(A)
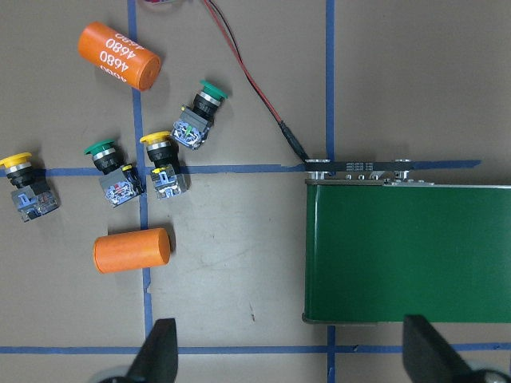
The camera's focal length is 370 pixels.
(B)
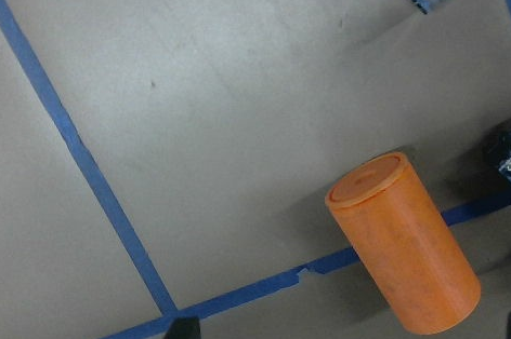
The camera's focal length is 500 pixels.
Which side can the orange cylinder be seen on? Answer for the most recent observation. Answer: Right
